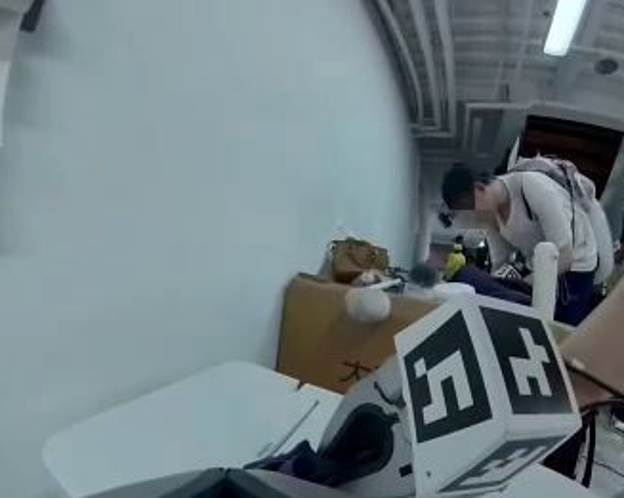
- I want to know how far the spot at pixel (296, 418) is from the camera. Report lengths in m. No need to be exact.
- It's roughly 0.34 m from the lens.
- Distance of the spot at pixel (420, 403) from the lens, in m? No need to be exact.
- Roughly 0.13 m from the viewpoint.
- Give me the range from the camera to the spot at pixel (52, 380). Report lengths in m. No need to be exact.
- The spot at pixel (52, 380) sits about 0.26 m away.
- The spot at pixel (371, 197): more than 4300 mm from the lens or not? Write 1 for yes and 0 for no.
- 0
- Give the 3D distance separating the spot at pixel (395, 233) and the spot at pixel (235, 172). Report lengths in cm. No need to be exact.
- About 221 cm, straight-line.
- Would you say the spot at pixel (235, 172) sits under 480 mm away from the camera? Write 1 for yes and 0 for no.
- 0
